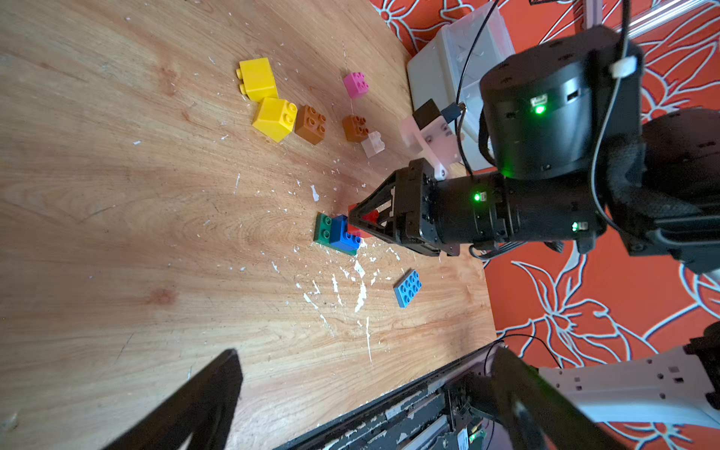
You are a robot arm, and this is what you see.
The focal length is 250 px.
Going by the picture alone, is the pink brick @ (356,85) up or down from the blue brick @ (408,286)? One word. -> Up
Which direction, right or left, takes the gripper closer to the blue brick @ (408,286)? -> Right
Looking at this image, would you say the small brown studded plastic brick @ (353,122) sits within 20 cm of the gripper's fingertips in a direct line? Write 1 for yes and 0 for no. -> 0
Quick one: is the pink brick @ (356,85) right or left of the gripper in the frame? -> Left
